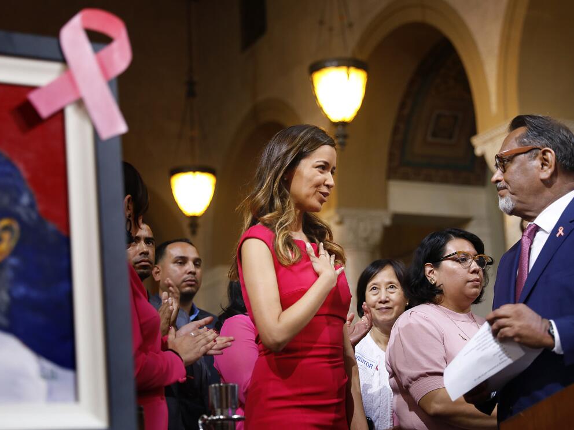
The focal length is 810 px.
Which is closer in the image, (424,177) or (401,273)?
(401,273)

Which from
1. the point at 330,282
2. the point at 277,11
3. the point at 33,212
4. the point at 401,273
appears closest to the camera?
the point at 33,212

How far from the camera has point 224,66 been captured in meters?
13.9

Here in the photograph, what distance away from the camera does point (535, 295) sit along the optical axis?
241 cm

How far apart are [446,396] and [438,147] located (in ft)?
25.4

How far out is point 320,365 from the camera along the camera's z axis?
250cm

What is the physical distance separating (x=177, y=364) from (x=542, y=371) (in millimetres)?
1098

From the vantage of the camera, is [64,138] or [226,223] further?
[226,223]

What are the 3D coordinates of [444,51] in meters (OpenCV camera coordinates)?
(1.90, -1.98, 9.79)

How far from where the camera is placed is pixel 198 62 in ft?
49.1

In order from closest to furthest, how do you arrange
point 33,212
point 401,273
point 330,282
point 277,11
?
1. point 33,212
2. point 330,282
3. point 401,273
4. point 277,11

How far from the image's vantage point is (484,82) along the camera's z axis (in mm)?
7674

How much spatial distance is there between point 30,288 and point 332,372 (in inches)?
54.2

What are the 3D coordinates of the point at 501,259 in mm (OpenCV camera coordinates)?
(724, 151, 2724)

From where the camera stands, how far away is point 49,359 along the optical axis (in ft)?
4.34

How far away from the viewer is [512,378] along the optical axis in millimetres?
2448

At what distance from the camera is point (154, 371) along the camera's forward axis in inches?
91.9

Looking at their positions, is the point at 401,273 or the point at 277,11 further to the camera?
the point at 277,11

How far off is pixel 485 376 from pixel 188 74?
42.9 ft

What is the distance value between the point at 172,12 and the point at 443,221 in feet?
23.2

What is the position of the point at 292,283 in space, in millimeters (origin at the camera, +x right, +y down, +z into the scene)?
(17, 210, 2489)

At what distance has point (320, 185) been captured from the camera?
2.65 meters

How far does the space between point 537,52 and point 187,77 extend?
845 centimetres
